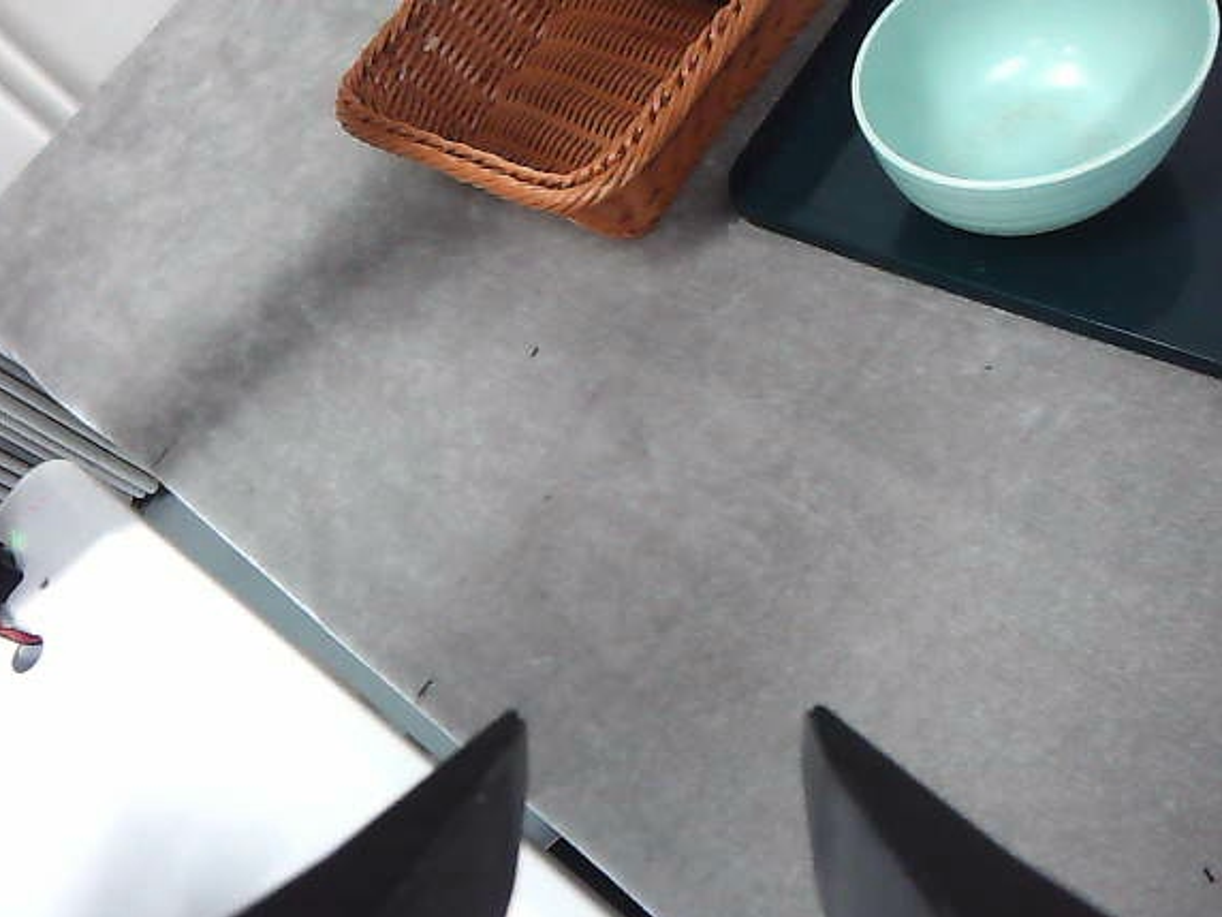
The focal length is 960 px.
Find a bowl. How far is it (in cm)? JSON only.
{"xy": [1015, 116], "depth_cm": 38.7}
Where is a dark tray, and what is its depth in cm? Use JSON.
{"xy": [1201, 272], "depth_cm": 33.7}
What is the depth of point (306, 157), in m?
0.56
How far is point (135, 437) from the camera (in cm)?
50.7
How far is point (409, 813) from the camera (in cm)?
9.4
